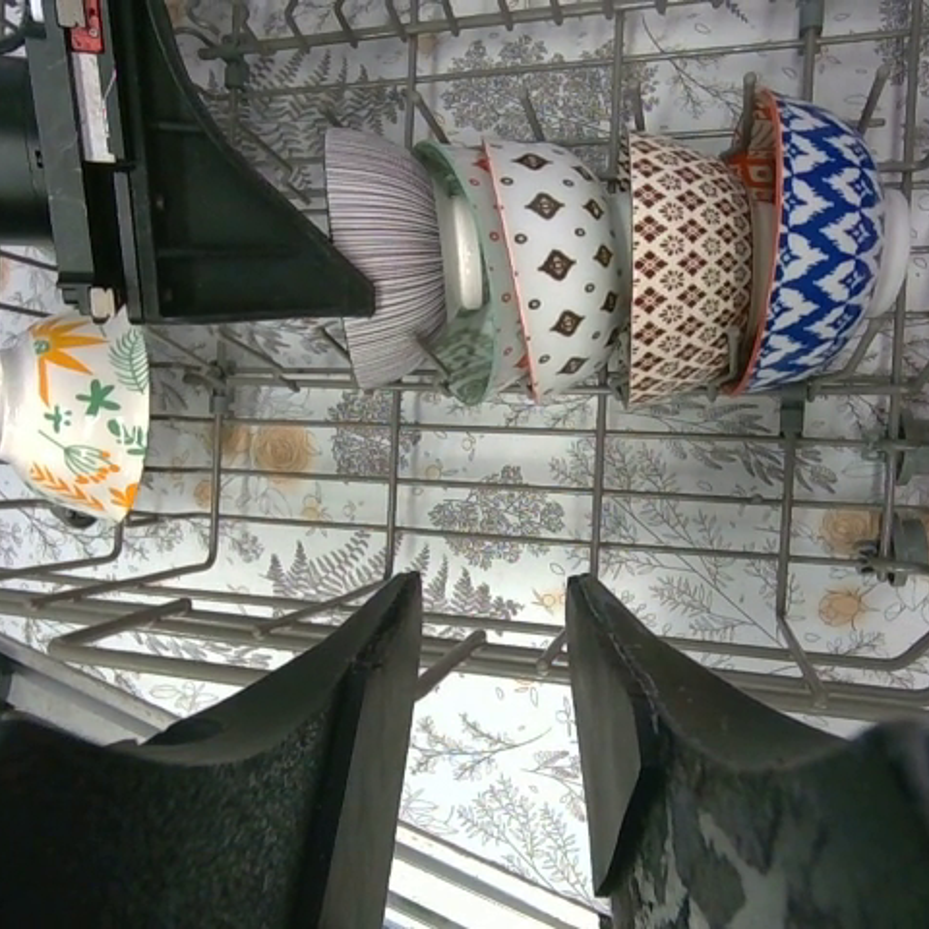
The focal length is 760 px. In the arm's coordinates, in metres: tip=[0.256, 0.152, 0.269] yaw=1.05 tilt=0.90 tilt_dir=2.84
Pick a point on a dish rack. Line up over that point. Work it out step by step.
Dish rack: at (633, 521)
Where the gripper would land: (630, 508)
Gap right in the picture ≈ 0.002 m
Gap up in the picture ≈ -0.007 m
Picture right, in the arm's axes = (cos(yaw), sin(yaw)) = (cos(1.05), sin(1.05)) = (0.498, 0.867)
Picture up, in the arm's axes = (-sin(yaw), cos(yaw)) = (-0.867, 0.498)
Move = gap right · picture right + gap up · picture up = 0.002 · (0.498, 0.867) + (-0.007) · (-0.867, 0.498) = (0.007, -0.002) m
Target = tip + move = (0.256, 0.152) + (0.007, -0.002) = (0.263, 0.150) m
Length of the move = √(0.007² + (-0.002)²) = 0.007 m
Lined up already (within 0.02 m)? 0.007 < 0.02, so yes
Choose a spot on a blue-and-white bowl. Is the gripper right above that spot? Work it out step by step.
Blue-and-white bowl: at (831, 223)
Where the gripper would land: (630, 508)
Gap right in the picture ≈ 0.081 m
Gap up in the picture ≈ 0.100 m
Picture right, in the arm's axes = (cos(yaw), sin(yaw)) = (cos(1.05), sin(1.05)) = (0.498, 0.867)
Picture up, in the arm's axes = (-sin(yaw), cos(yaw)) = (-0.867, 0.498)
Move = gap right · picture right + gap up · picture up = 0.081 · (0.498, 0.867) + 0.100 · (-0.867, 0.498) = (-0.046, 0.120) m
Target = tip + move = (0.256, 0.152) + (-0.046, 0.120) = (0.210, 0.272) m
Length of the move = √((-0.046)² + 0.120²) = 0.129 m
Lined up (within 0.02 m)? 0.129 ≥ 0.02, so no
